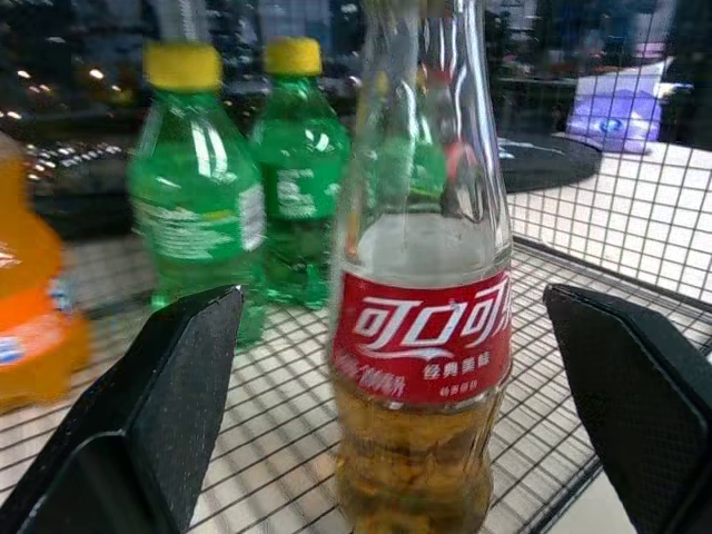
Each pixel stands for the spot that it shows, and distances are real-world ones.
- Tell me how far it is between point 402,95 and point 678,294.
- approximately 279 mm
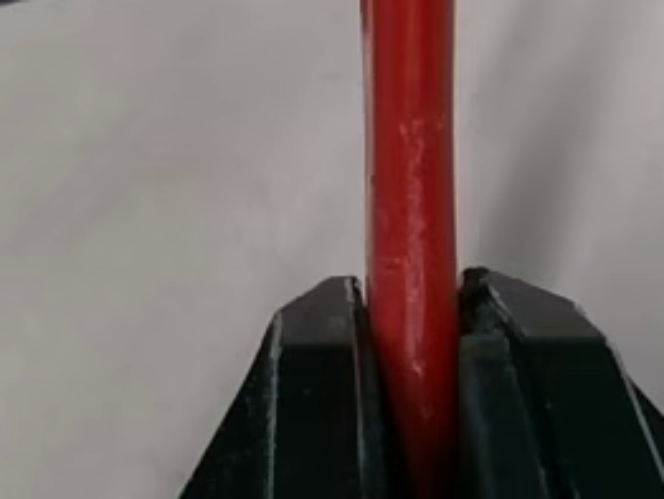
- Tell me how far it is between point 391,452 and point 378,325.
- approximately 10 mm
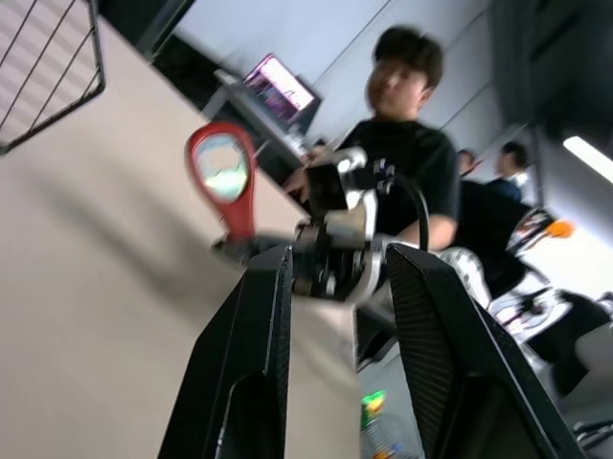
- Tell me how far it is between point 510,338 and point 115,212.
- approximately 244 mm
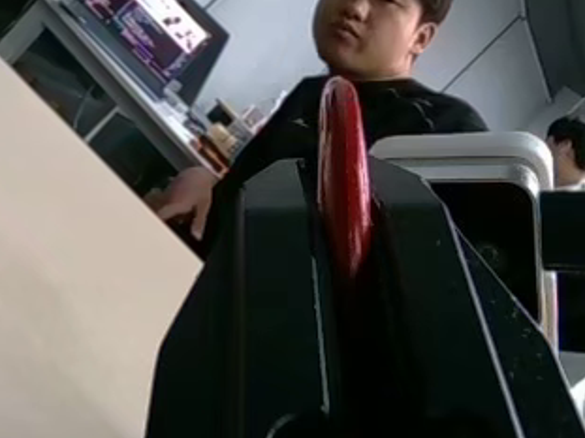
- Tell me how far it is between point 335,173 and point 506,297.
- approximately 20 mm
